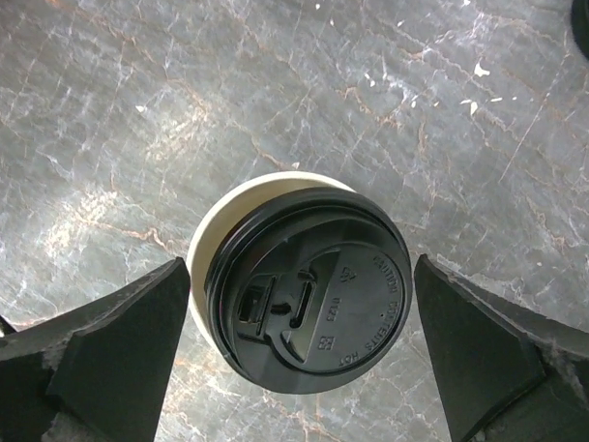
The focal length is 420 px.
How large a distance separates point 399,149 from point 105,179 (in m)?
0.196

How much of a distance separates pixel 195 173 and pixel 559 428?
0.806 ft

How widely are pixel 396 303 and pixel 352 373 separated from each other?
0.115 feet

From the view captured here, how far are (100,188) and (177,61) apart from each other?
9.6 centimetres

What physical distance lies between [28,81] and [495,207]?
320 millimetres

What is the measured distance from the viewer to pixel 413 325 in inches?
11.64

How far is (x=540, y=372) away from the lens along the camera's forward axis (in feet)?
0.231

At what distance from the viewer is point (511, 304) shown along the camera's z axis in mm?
98

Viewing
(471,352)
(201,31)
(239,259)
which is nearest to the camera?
(471,352)

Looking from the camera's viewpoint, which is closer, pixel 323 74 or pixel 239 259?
pixel 239 259

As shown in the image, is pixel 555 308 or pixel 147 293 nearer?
pixel 147 293

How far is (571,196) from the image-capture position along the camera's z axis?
293 millimetres

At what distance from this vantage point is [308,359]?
6.53 inches

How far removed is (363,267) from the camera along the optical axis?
16.3cm

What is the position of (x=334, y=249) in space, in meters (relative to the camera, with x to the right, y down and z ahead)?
(0.015, 0.010, 0.156)

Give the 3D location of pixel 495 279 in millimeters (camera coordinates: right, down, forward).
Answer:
(145, 42, 296)

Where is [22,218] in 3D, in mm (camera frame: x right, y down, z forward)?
(-176, -2, 273)

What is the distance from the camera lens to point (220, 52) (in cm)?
27.0

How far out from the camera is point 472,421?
3.91 inches

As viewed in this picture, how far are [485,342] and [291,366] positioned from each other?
0.294 ft

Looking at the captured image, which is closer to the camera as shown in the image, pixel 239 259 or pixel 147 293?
pixel 147 293

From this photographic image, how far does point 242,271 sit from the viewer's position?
0.493 ft

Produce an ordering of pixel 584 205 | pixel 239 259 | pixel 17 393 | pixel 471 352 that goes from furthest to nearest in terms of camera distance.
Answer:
pixel 584 205 → pixel 239 259 → pixel 471 352 → pixel 17 393
